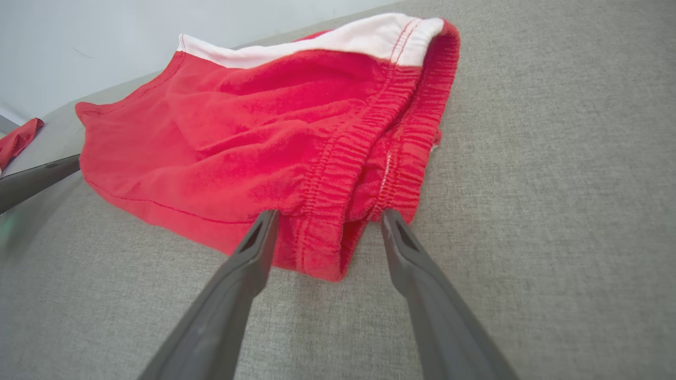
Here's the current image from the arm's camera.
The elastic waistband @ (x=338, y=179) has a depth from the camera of 10.7 cm.
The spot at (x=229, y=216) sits 12.5 cm from the camera.
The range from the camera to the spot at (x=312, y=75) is 15.3 cm.
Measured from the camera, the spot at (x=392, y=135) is 11.8 cm away.
